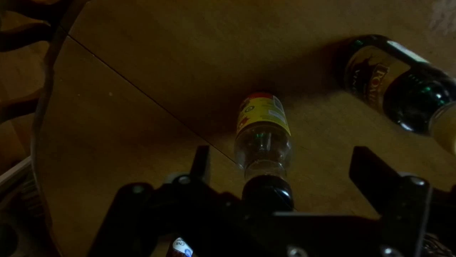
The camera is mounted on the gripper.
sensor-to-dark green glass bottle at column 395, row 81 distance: 20.2 cm
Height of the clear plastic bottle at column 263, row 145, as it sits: 20.2 cm
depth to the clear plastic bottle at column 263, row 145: 25.7 cm
